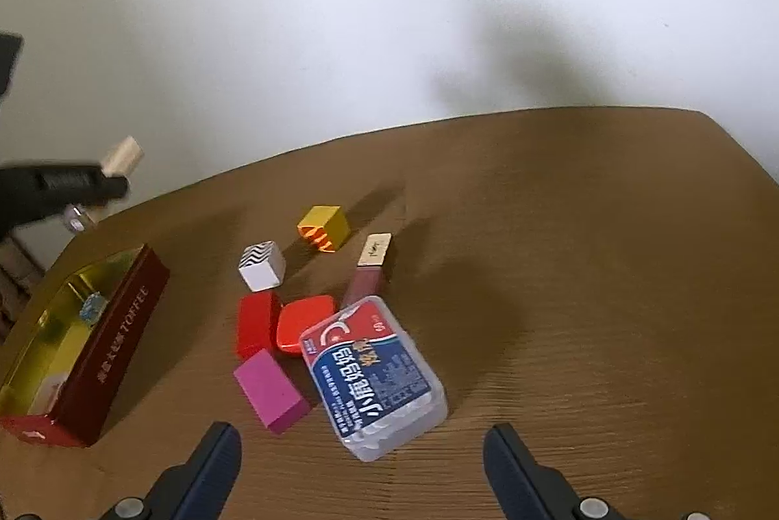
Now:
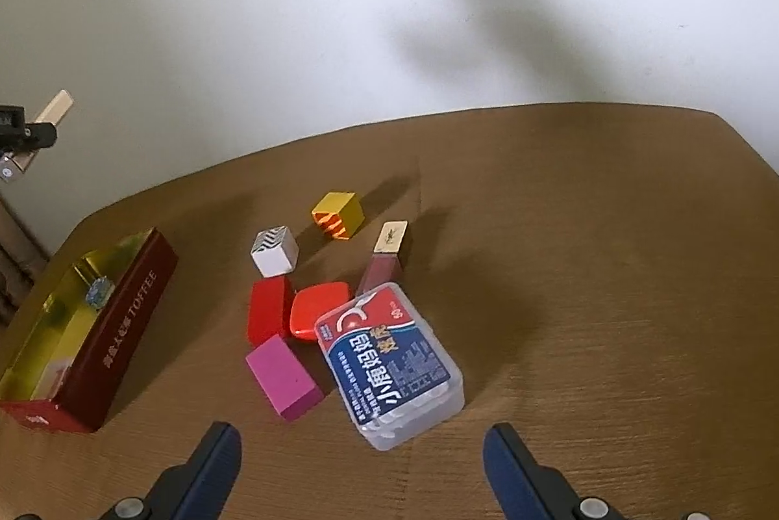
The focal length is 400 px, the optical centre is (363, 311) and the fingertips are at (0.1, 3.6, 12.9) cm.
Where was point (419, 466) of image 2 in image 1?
[403, 477]
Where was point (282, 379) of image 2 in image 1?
[269, 393]
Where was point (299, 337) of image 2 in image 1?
[285, 351]
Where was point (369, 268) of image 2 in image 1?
[353, 281]
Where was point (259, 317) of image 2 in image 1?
[247, 331]
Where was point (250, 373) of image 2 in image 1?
[239, 387]
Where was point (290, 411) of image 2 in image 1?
[277, 424]
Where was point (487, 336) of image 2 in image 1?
[471, 345]
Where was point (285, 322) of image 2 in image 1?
[272, 336]
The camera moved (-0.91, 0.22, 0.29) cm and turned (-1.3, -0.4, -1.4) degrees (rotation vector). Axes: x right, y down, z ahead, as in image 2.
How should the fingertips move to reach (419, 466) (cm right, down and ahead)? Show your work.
Match in image 1: (403, 477)
Lens distortion: too large to triangulate
Estimated depth ≈ 20.5 cm
Right of the camera ≈ 3.1 cm
Down from the camera ≈ 8.4 cm
Offset = (right, down, depth) − fingertips = (3.1, 8.4, 20.5) − (0.1, 3.6, 12.9) = (3.0, 4.8, 7.6) cm
Between the fingers? no
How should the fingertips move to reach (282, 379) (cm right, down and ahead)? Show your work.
Match in image 1: (269, 393)
Lens distortion: too large to triangulate
Estimated depth ≈ 25.4 cm
Right of the camera ≈ -5.3 cm
Down from the camera ≈ 4.4 cm
Offset = (right, down, depth) − fingertips = (-5.3, 4.4, 25.4) − (0.1, 3.6, 12.9) = (-5.4, 0.8, 12.5) cm
Between the fingers? no
